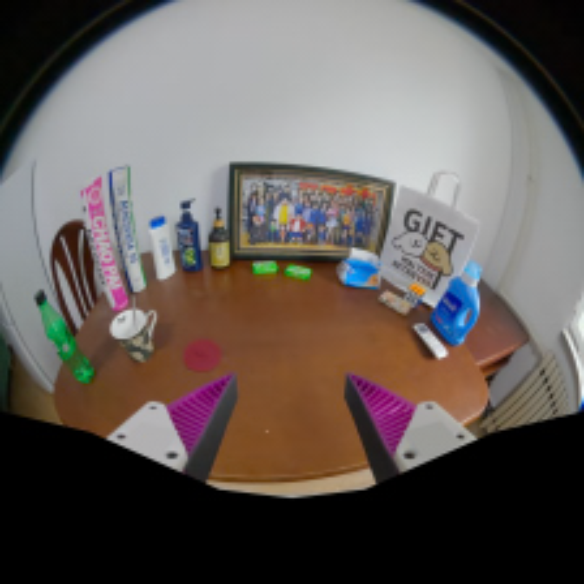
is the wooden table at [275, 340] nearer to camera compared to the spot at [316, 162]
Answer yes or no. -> Yes.
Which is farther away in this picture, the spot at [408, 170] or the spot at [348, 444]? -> The spot at [408, 170].
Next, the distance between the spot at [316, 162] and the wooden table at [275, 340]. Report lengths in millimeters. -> Approximately 635 mm.
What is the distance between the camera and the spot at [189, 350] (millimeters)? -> Approximately 475 mm.
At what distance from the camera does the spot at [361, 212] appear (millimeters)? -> Approximately 809 mm.
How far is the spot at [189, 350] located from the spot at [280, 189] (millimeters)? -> Approximately 590 mm.
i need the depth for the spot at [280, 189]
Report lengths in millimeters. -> Approximately 738 mm.
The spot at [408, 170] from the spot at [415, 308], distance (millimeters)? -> Approximately 585 mm.
